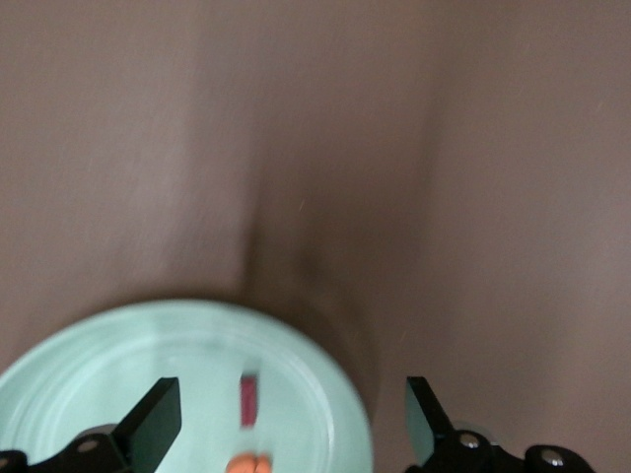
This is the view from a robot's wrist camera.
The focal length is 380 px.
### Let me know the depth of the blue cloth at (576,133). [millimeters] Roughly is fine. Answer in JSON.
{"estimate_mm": null}

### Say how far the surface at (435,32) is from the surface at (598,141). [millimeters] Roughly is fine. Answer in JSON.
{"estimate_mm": 121}

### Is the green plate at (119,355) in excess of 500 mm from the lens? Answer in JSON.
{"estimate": false}

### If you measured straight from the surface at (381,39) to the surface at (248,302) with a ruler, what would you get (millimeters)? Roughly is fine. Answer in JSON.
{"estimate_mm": 154}

